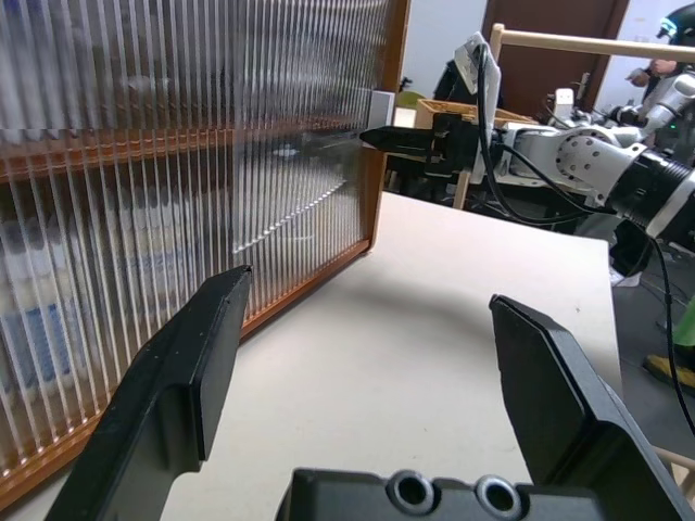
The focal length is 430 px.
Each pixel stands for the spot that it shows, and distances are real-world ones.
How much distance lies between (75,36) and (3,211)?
0.252ft

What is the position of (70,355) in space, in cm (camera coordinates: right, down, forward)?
(-13.8, 4.6, 21.0)

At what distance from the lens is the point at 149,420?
0.209 feet

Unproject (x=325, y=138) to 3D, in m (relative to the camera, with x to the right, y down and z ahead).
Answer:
(-0.019, -0.103, 0.353)

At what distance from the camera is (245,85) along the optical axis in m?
0.262

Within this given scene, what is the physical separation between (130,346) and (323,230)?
0.202m

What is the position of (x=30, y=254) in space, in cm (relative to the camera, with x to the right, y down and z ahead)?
(-13.6, -0.3, 18.1)

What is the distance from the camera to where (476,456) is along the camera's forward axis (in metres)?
0.261

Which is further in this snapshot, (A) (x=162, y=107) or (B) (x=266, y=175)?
(B) (x=266, y=175)

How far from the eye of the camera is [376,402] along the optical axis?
0.970 feet

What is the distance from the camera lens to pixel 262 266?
329mm

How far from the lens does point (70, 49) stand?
172mm

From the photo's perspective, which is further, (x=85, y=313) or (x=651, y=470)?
(x=85, y=313)

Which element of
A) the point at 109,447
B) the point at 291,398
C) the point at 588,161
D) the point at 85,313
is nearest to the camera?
the point at 109,447

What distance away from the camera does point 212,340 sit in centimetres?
7.5

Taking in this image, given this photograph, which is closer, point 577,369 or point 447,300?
point 577,369

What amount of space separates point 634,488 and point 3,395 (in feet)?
0.767

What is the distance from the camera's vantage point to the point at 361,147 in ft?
1.360

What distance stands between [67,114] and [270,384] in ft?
0.665

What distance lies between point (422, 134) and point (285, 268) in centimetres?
18.2

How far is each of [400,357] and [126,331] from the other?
0.654 ft

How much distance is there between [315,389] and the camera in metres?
0.300

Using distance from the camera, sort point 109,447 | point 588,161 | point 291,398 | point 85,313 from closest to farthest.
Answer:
point 109,447 → point 85,313 → point 291,398 → point 588,161
